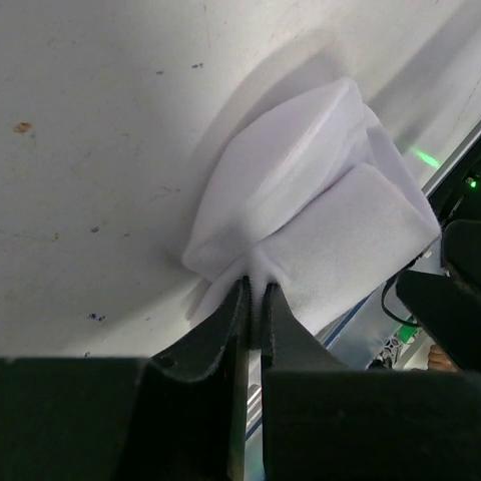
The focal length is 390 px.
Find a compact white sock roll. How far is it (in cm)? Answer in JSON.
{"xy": [317, 190], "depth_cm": 14.5}
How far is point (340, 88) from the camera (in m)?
0.123
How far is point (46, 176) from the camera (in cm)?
8.0
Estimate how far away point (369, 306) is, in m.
0.390
